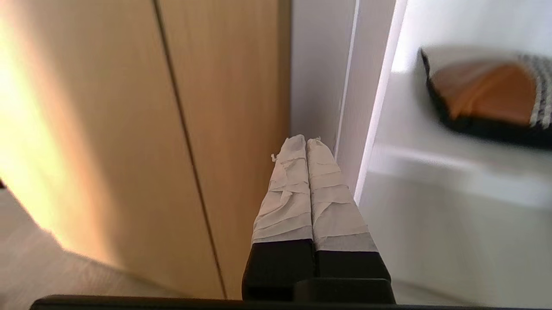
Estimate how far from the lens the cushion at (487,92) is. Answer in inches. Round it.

22 inches

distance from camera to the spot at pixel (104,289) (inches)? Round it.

35 inches

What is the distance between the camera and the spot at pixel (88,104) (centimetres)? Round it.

47 centimetres

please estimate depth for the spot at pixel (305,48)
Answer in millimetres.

413 millimetres

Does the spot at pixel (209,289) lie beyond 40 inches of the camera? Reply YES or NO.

NO

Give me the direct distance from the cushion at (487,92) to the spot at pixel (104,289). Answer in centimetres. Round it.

116 centimetres

